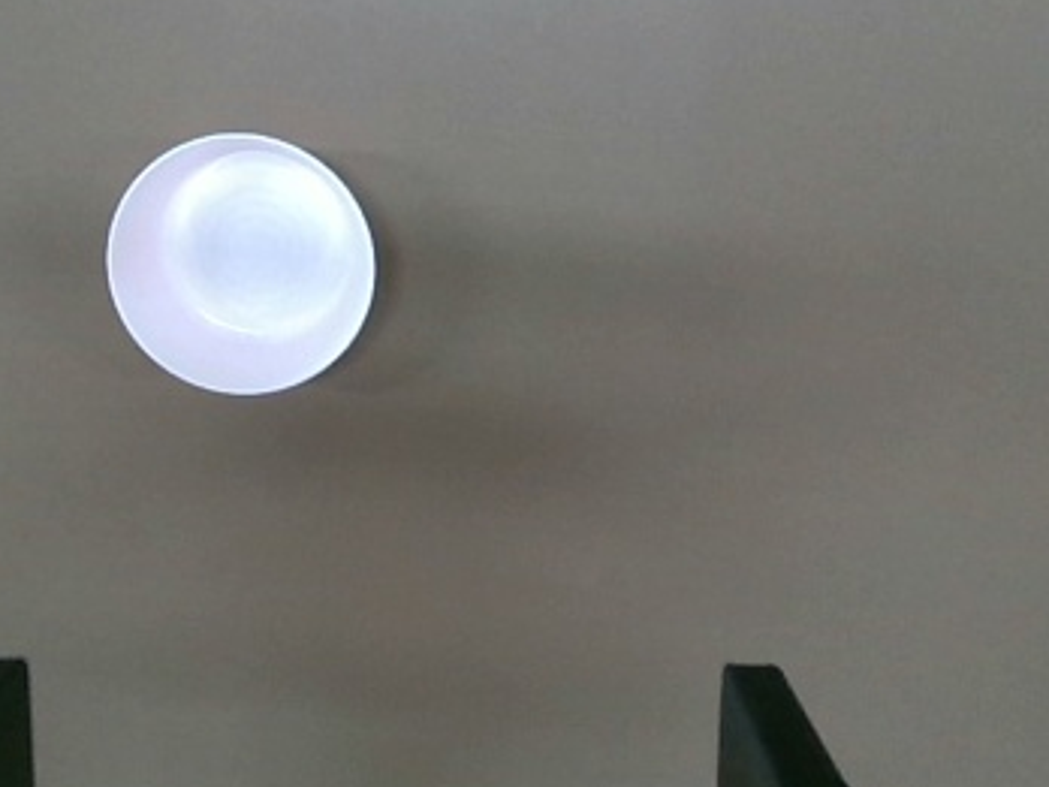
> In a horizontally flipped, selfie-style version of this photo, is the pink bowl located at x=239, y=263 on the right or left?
Right.
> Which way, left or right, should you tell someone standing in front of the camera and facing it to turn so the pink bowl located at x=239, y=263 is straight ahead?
Right.
